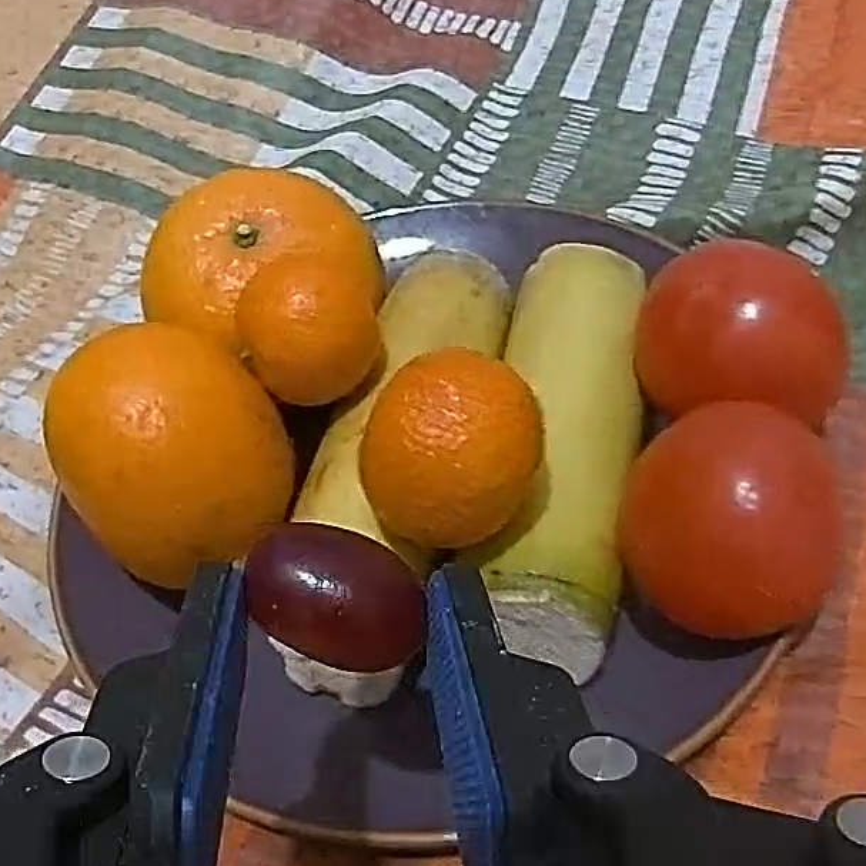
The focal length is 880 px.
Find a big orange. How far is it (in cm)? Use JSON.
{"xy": [228, 221], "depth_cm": 22.5}
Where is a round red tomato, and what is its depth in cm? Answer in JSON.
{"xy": [736, 318], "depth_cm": 17.2}
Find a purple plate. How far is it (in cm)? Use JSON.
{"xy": [317, 769], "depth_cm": 16.7}
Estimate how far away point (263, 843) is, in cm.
16.1
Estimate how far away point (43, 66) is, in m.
0.379
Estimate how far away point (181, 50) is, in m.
0.358
